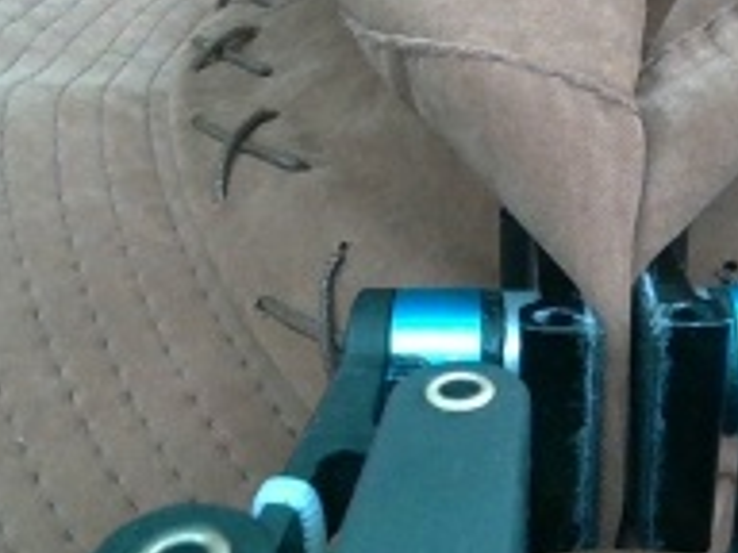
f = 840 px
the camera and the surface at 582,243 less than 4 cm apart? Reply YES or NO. NO
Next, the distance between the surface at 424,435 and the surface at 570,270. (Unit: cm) Straight line: 3.0 cm.
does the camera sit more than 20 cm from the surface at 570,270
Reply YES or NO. NO
